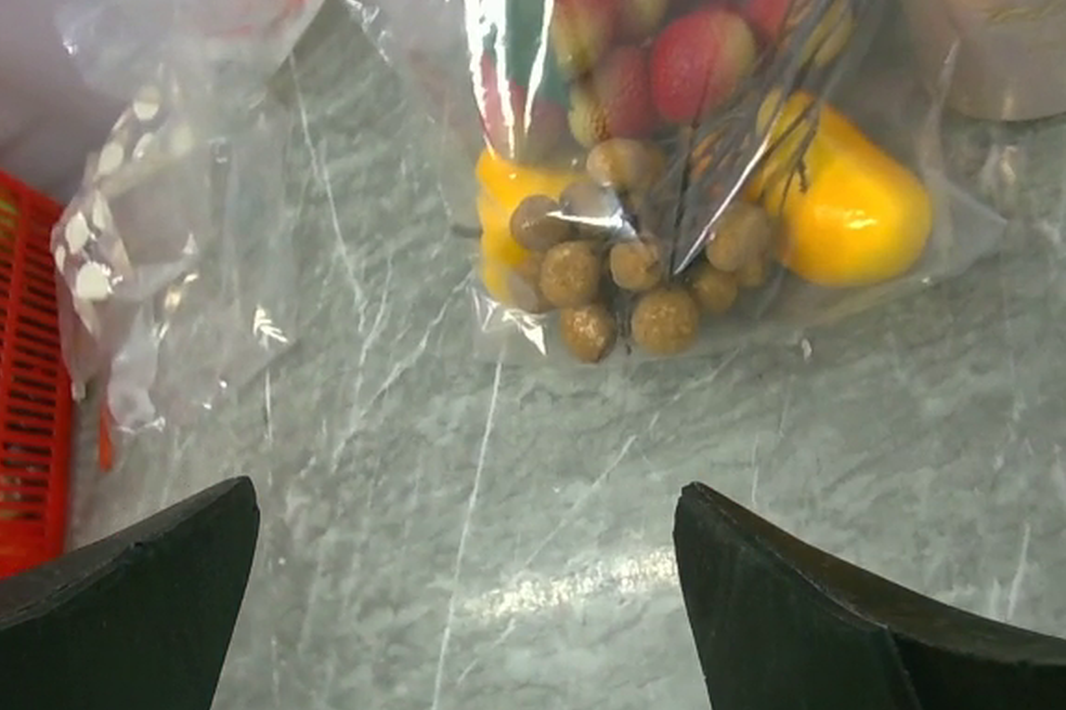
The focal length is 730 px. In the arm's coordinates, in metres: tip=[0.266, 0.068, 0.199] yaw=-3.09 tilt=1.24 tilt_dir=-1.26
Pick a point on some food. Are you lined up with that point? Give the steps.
Food: at (704, 54)
Where the gripper would land if lowered straight down: (758, 559)
Gap right in the image ≈ 0.026 m (measured in the arm's xy plane; from this camera angle, the point appears left of the landing spot)
Gap up in the image ≈ 0.171 m
Image right, in the arm's axes = (cos(yaw), sin(yaw)) = (cos(-3.09), sin(-3.09)) = (-0.999, -0.052)
Image up, in the arm's axes = (-sin(yaw), cos(yaw)) = (0.052, -0.999)
Move = gap right * image right + gap up * image up = 0.026 * (-0.999, -0.052) + 0.171 * (0.052, -0.999) = (-0.017, -0.172) m
Goal = tip + move = (0.266, 0.068) + (-0.017, -0.172) = (0.249, -0.104) m
Distance to move = sqrt((-0.017)^2 + (-0.172)^2) = 0.173 m
Lined up (within 0.02 m)? 0.173 >= 0.02, so no
